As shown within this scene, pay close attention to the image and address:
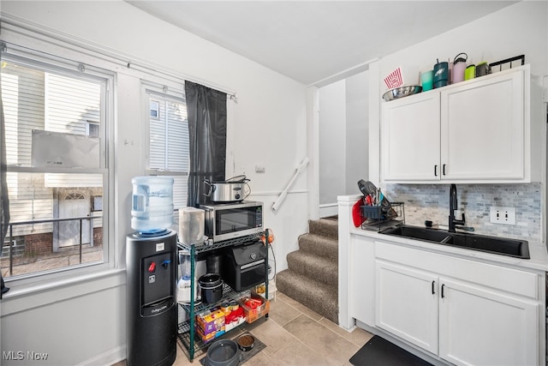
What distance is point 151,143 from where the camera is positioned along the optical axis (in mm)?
1882

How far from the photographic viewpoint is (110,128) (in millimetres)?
1654

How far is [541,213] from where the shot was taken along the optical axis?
1.57 metres

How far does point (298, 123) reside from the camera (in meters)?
3.07

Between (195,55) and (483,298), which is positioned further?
(195,55)

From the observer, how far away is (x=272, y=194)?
8.95 feet

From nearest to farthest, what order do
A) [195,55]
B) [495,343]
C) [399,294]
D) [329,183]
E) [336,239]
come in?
[495,343]
[399,294]
[195,55]
[336,239]
[329,183]

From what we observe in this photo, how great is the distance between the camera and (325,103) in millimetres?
3689

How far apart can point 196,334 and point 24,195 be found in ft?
5.15

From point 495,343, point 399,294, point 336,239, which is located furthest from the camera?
point 336,239

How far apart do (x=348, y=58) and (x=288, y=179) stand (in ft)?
5.10

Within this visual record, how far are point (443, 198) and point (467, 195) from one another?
0.17 metres

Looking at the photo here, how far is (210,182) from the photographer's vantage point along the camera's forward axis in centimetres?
201

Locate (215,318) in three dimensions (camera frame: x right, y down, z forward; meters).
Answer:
(-0.46, 1.06, 1.74)

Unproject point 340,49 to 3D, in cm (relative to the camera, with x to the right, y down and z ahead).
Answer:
(68, -137, 227)

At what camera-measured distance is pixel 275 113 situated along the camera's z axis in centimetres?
276

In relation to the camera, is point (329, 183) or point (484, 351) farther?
point (329, 183)

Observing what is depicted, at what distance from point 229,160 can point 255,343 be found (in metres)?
1.64

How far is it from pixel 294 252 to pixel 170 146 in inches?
77.0

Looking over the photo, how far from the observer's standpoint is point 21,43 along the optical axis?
4.29 feet

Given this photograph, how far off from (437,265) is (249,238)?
57.6 inches

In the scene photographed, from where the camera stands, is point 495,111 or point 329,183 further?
point 329,183

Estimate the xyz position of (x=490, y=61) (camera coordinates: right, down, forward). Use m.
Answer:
(1.75, -0.99, 1.79)
